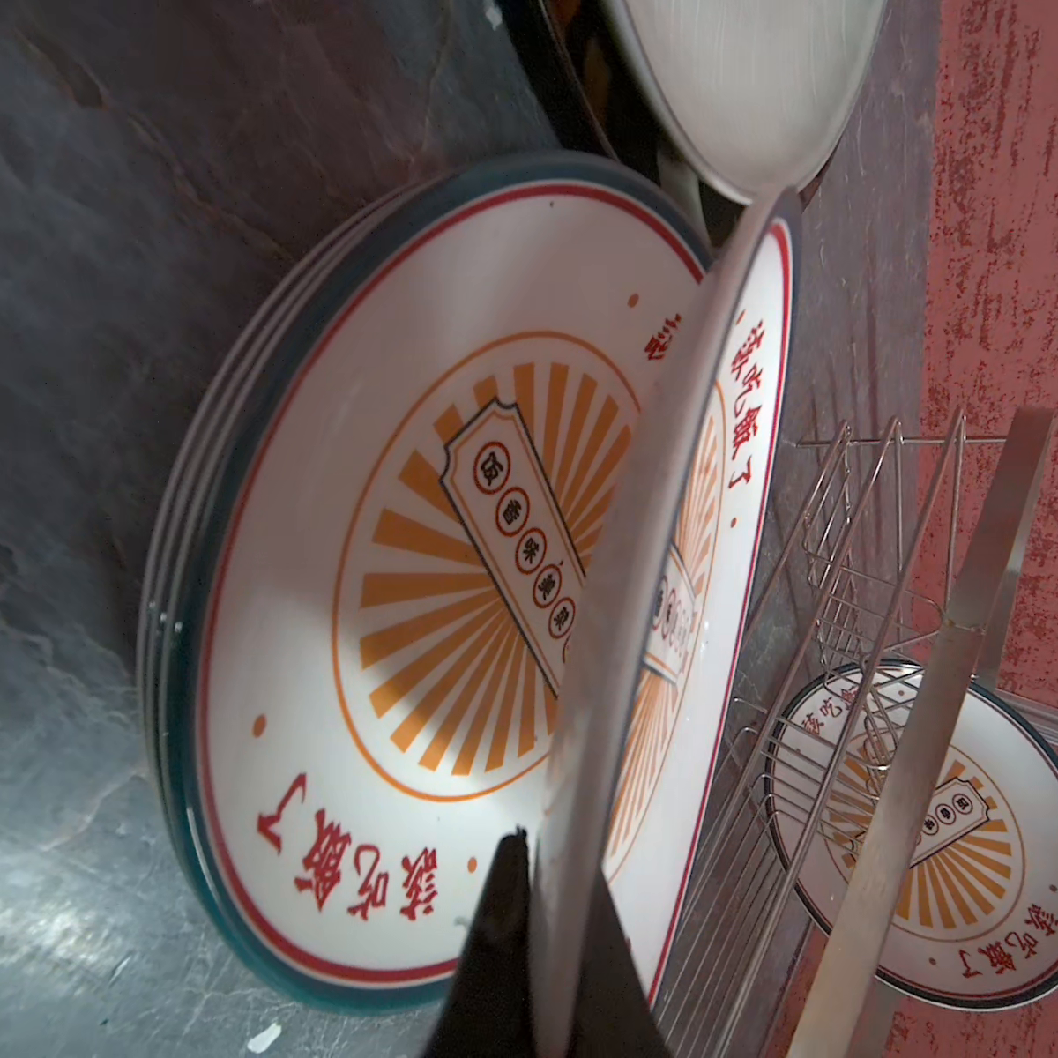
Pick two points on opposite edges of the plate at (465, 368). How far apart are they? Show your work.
True span ≈ 15.1 cm
Edge pixels: (270, 979), (522, 159)
Span in pixels = √((522 − 270)² + (979 − 159)²) = 858 px
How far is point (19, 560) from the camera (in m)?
0.100
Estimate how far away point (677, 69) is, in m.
0.168
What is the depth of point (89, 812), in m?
0.115
